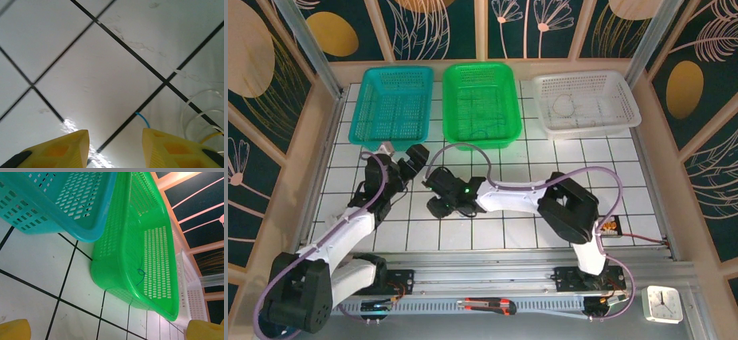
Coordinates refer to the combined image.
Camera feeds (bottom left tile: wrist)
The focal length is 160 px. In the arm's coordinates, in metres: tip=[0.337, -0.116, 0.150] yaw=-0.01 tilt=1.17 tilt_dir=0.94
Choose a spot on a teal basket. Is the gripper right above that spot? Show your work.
Teal basket: at (38, 196)
Where the gripper would land: (3, 329)
Offset right in the picture ≈ -0.041 m, ignoring height (the point only appears right of the landing spot because of the viewpoint)
Offset up in the picture ≈ 0.091 m
Picture right, in the arm's axes = (cos(yaw), sin(yaw)) = (cos(-0.01), sin(-0.01)) = (1.000, -0.010)
Picture up, in the arm's axes = (-sin(yaw), cos(yaw)) = (0.010, 1.000)
Move = offset right × picture right + offset up × picture up = -0.041 × (1.000, -0.010) + 0.091 × (0.010, 1.000) = (-0.040, 0.091) m
Target = tip + move = (0.337, -0.116) + (-0.040, 0.091) = (0.297, -0.025) m
Length of the move = √((-0.040)² + 0.091²) = 0.099 m
Lined up (within 0.02 m)? 0.099 ≥ 0.02, so no
